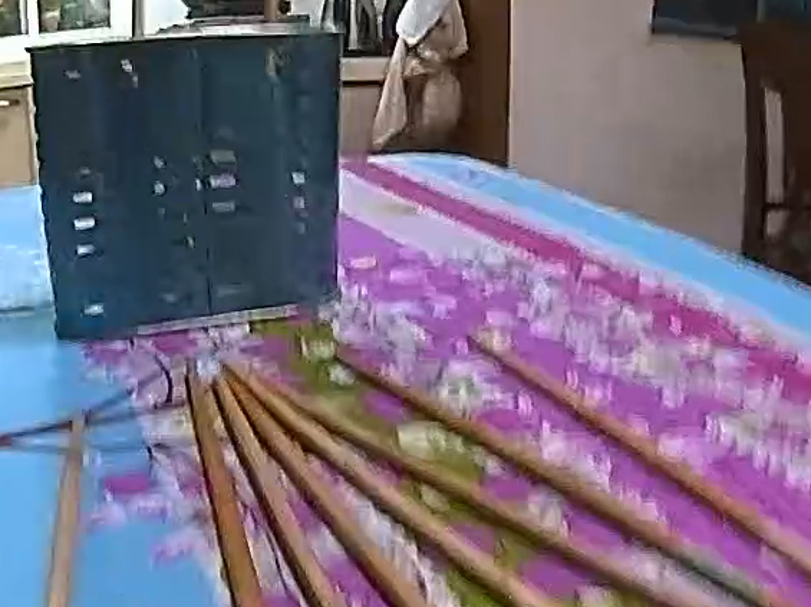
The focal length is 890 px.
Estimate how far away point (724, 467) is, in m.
0.294
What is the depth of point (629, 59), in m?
1.698
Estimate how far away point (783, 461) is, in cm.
29.6
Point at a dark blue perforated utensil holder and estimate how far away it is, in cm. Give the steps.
Position in the image: (188, 188)
Opposite edges: (39, 195), (338, 168)
Span in the image = √((338 - 39)² + (195 - 168)²) = 300 px
Real span ≈ 14.2 cm
Distance from the camera = focal length · real span / span in the image = 890 · 14.2 / 300 = 42.1 cm
